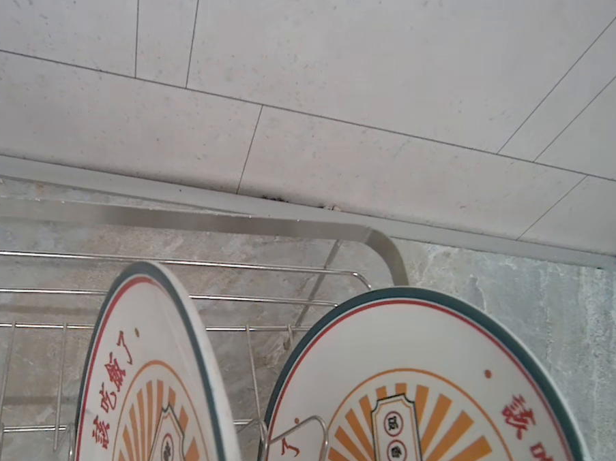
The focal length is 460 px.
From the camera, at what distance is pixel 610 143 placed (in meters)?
0.46

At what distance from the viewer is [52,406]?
25.5 centimetres

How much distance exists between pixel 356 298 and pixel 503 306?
256 mm

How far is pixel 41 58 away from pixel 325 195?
0.26m

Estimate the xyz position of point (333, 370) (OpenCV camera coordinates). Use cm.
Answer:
(1.3, 7.5, 25.2)

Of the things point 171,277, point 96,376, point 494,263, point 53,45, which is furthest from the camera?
point 494,263

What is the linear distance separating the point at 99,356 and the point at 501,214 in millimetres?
439

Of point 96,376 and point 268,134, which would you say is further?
point 268,134

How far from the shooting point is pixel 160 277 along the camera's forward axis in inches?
4.84

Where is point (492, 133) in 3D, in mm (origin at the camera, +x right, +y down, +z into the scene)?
(150, -70, 433)

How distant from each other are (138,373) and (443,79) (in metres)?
0.32

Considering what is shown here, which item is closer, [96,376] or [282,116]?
[96,376]

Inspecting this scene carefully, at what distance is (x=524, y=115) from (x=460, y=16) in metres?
0.11

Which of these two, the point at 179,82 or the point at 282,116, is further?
the point at 282,116

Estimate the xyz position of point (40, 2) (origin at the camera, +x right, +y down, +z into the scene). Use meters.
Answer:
(-0.173, -0.135, 0.301)

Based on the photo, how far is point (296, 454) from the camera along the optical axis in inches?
10.11

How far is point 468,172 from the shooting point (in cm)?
46.3

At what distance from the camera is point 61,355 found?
271mm

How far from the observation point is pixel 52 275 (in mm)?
306

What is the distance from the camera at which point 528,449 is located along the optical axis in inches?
6.67

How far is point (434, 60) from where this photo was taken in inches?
14.77

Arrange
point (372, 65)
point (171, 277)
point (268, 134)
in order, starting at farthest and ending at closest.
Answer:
point (268, 134) → point (372, 65) → point (171, 277)

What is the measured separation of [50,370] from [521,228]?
47.6 cm
